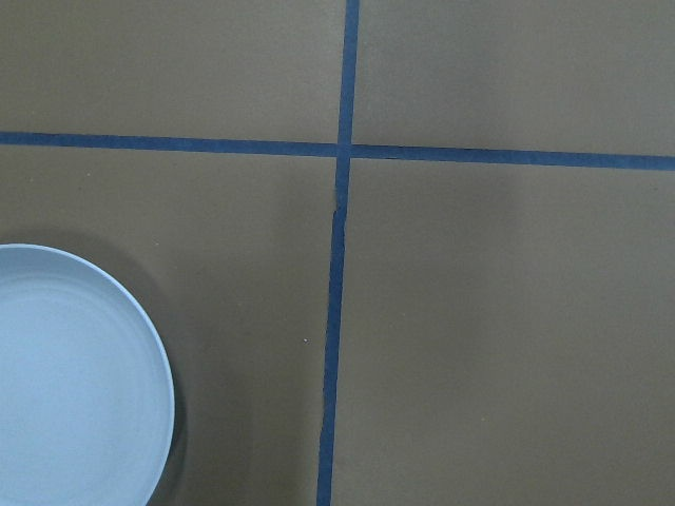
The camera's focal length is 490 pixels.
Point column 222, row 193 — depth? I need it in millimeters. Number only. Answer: 369
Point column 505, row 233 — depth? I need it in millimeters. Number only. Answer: 356
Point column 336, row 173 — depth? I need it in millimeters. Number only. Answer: 365
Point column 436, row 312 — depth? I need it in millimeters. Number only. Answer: 356
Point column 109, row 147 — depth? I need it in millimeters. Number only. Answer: 374
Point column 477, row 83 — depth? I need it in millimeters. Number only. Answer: 363
